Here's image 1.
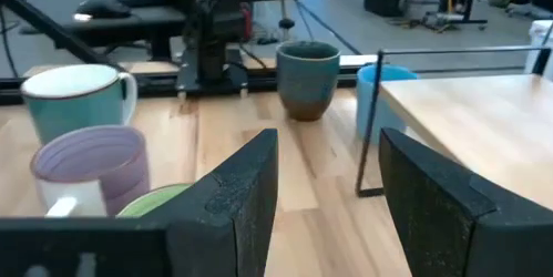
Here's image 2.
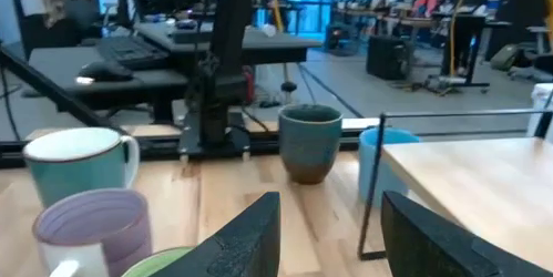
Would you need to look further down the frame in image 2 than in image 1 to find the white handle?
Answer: Yes
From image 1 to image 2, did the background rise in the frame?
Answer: No
